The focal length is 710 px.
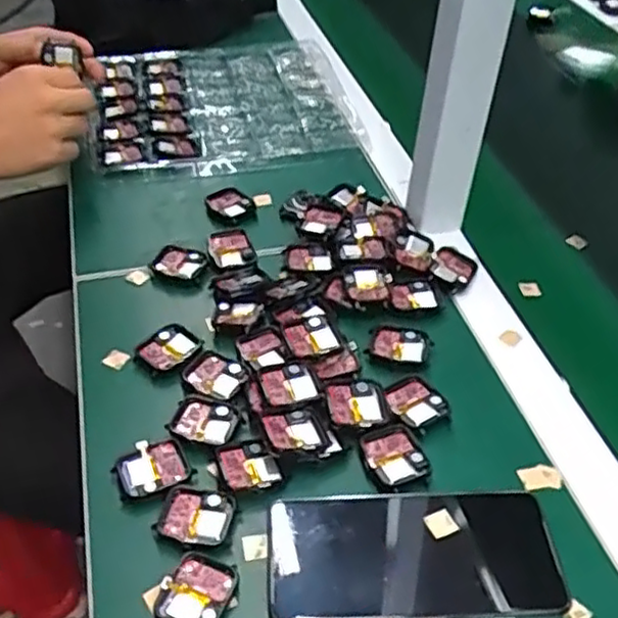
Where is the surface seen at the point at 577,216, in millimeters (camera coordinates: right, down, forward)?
(346, -119, 934)

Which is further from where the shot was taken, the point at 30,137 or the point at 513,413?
the point at 30,137

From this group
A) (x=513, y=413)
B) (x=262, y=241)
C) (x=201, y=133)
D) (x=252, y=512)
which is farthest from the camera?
(x=201, y=133)

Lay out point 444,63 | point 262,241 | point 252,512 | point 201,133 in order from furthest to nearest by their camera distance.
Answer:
point 201,133 > point 262,241 > point 444,63 > point 252,512

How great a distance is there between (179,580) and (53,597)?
759 millimetres

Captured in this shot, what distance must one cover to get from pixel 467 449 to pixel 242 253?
25.7cm

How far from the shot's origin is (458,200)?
62.6 centimetres

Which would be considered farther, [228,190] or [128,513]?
[228,190]

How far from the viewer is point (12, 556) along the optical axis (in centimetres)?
98.6

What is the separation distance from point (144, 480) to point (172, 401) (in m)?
0.066

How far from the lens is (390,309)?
55.9 centimetres

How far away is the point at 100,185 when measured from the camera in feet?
2.230

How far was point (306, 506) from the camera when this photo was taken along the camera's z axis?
1.393 ft

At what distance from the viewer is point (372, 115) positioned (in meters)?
0.792

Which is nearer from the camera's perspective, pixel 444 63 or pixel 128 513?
pixel 128 513

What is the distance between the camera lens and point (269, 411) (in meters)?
0.467

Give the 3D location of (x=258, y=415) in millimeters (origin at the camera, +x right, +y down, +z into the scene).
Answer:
(-33, 70, 466)

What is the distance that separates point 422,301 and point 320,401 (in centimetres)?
14.2

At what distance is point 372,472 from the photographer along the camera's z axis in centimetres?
44.7

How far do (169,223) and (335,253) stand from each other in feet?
0.576

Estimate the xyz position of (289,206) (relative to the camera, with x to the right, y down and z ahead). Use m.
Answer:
(-0.018, -0.092, 0.646)

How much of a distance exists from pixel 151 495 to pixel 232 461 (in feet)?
0.178

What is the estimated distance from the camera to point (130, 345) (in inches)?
20.70
